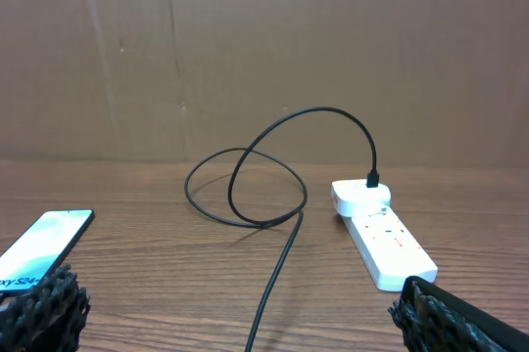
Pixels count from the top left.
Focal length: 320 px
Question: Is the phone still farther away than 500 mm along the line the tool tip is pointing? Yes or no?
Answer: No.

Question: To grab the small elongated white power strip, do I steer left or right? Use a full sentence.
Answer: Relative to my fingers, the small elongated white power strip is on my right.

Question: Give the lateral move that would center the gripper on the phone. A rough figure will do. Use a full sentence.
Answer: The arm's lateral step to align the jaws with the phone is 256 mm left.

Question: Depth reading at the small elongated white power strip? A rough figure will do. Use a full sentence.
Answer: From the look of it, the small elongated white power strip is 335 mm from the camera.

